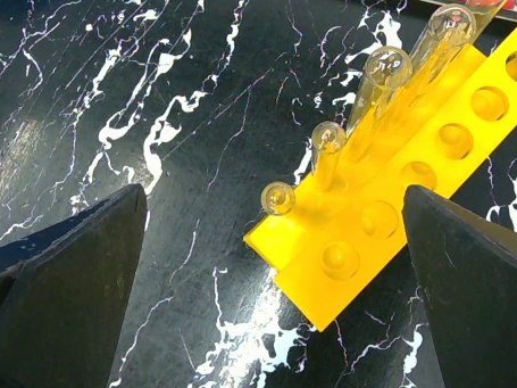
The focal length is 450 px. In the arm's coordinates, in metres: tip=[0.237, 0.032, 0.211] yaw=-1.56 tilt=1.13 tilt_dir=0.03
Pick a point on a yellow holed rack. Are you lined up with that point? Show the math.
Yellow holed rack: pixel (335, 233)
Going straight down, the gripper lands at: (290, 226)
Gap right in the image ≈ 0.028 m
Gap up in the image ≈ -0.008 m
Image right, in the arm's axes = (cos(yaw), sin(yaw)) = (cos(-1.56), sin(-1.56)) = (0.011, -1.000)
Image up, in the arm's axes = (-sin(yaw), cos(yaw)) = (1.000, 0.011)
Move = gap right × image right + gap up × image up = 0.028 × (0.011, -1.000) + (-0.008) × (1.000, 0.011) = (-0.008, -0.028) m
Target = tip + move = (0.237, 0.032) + (-0.008, -0.028) = (0.229, 0.004) m
Distance to move = √((-0.008)² + (-0.028)²) = 0.029 m
Lined up (within 0.02 m)? 0.029 ≥ 0.02, so no
